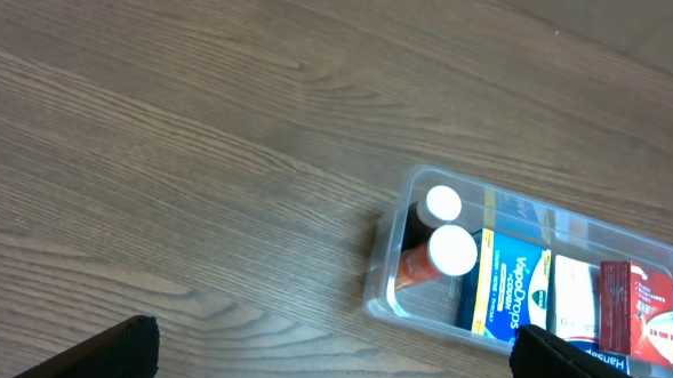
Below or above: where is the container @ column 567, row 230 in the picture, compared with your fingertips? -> In the picture, the container @ column 567, row 230 is above the fingertips.
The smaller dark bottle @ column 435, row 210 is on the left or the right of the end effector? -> Right, as far as I can tell.
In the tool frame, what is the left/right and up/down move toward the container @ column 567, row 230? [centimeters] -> The alignment correction needed for the container @ column 567, row 230 in the gripper's own frame is 21.9 centimeters to the right and 10.0 centimeters down.
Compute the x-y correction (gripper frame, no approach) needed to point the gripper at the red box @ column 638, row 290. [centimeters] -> The sideways and vertical offset from the gripper's axis to the red box @ column 638, row 290 is 28.4 centimeters to the right and 14.9 centimeters down.
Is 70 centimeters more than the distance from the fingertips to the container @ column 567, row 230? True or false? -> True
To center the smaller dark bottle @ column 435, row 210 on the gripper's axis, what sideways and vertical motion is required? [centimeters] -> The gripper should go 7.8 centimeters to the right and 5.5 centimeters down.
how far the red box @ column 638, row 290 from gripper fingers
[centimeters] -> It measures 38.0 centimeters.
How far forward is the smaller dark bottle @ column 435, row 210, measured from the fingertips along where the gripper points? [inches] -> The smaller dark bottle @ column 435, row 210 is 7.2 inches ahead.
